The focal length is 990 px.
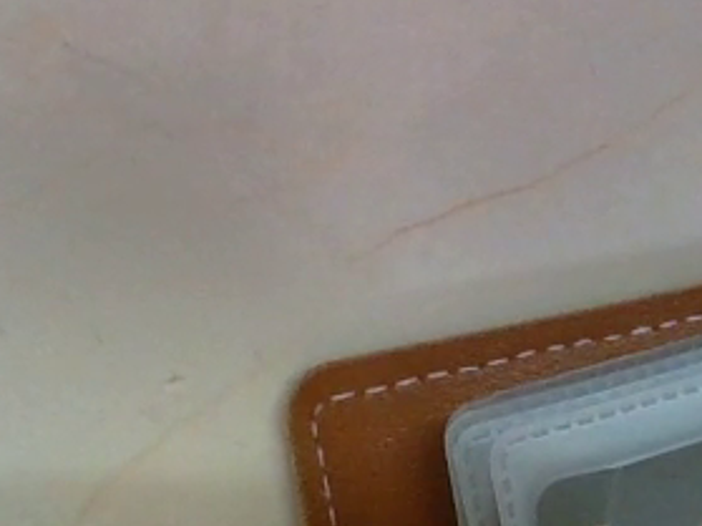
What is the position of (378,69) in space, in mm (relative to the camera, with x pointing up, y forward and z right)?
(19, 94, 3)

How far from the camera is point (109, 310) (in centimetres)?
9.1

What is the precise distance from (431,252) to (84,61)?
0.123 feet

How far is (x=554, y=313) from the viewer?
0.10 metres

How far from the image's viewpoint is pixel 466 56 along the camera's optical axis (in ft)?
0.32

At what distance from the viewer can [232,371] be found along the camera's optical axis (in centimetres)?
9.4

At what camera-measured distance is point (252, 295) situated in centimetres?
9.4

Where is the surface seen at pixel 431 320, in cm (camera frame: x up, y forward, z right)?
(-0.6, 9.8, 0.8)

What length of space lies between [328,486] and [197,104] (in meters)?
0.04

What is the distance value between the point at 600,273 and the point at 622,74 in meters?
0.02

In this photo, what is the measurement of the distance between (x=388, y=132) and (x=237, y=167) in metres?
0.01

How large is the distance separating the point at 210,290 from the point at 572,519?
3.9 centimetres

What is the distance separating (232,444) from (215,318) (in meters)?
0.01

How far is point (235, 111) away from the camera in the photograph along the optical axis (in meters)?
0.09

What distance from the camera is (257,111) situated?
0.302 ft

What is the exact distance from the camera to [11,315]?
0.292ft

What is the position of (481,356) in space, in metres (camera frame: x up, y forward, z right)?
(-0.009, 0.098, 0.013)

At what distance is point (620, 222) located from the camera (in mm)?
101
